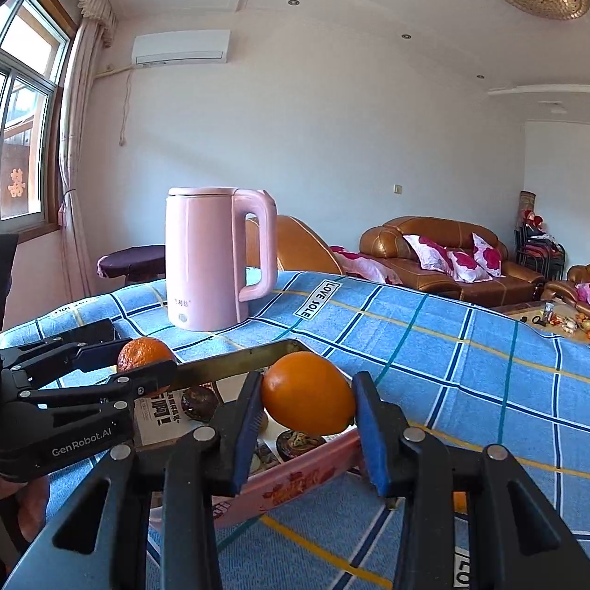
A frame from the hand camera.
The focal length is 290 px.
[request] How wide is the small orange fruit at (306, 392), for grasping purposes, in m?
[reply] Roughly 0.039 m.
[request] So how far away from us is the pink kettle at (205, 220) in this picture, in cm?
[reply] 37.2 cm, roughly.
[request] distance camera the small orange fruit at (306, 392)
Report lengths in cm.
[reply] Estimated at 10.3 cm.
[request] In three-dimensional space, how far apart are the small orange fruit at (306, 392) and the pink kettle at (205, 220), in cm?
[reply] They're about 34.0 cm apart.
